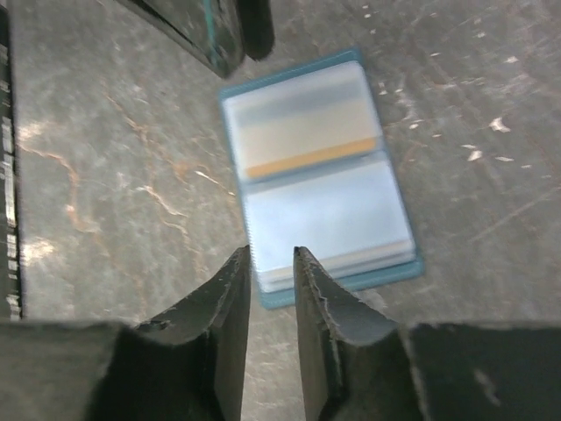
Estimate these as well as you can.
The spot at 207,259 is how far from the camera? Tell me briefly. Roughly 26 centimeters.
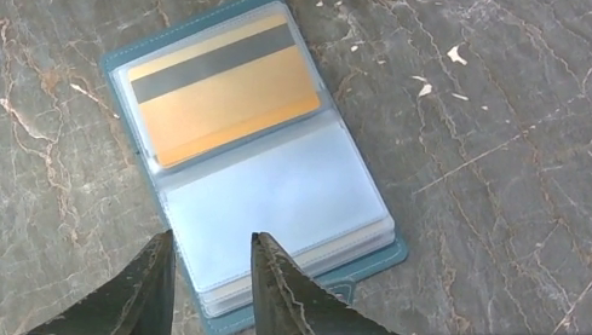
The spot at 44,97 is how far from the camera? Tell me briefly. Roughly 27 centimeters.
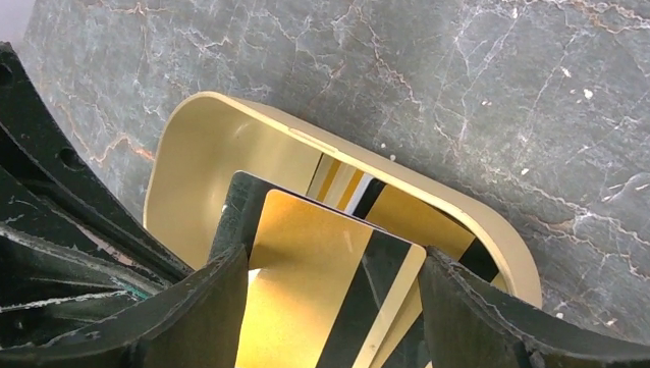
The spot at 148,168 is how far from the camera? Tell me briefly. Roughly 31 centimeters.
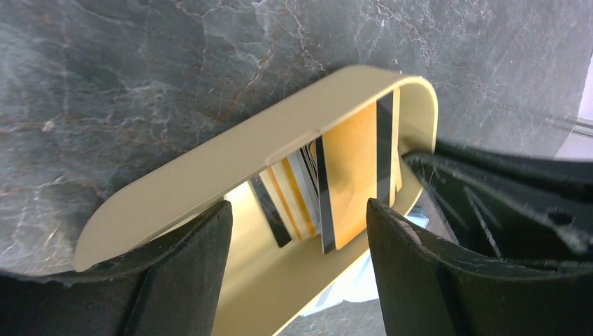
The spot at 234,230 is how far from the camera? Tell me briefly. Roughly 16 centimeters.
